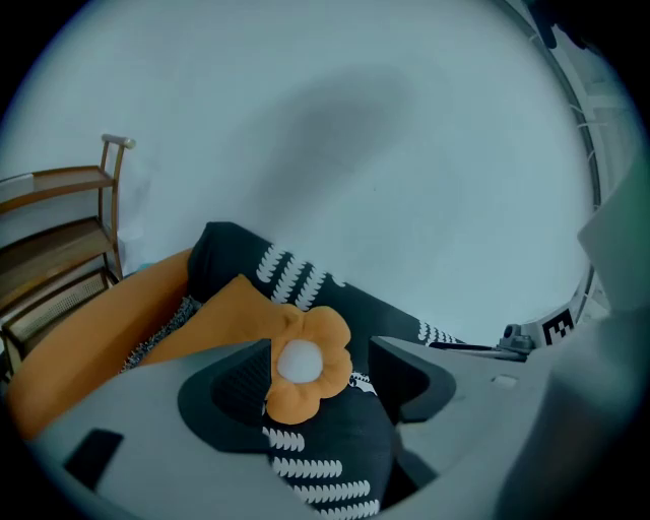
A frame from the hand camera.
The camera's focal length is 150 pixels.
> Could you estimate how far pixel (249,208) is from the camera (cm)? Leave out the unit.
42.1
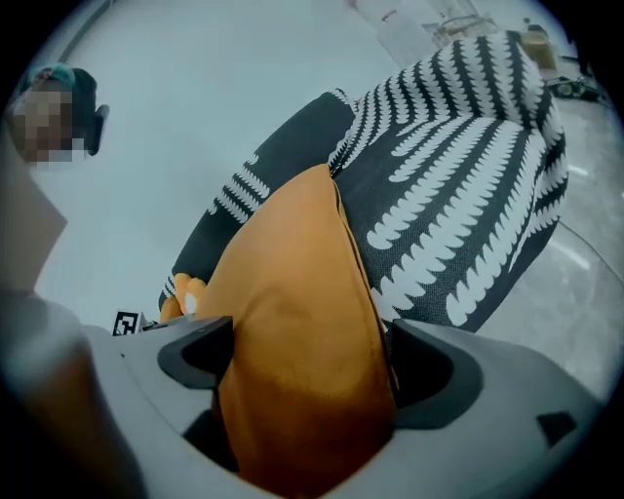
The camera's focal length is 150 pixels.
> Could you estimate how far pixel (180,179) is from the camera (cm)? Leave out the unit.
50.2
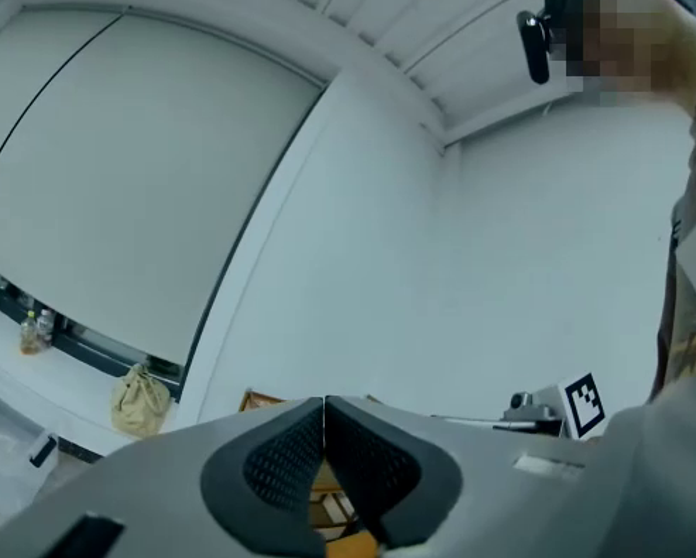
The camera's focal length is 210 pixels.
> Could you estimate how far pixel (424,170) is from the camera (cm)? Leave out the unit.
147.8
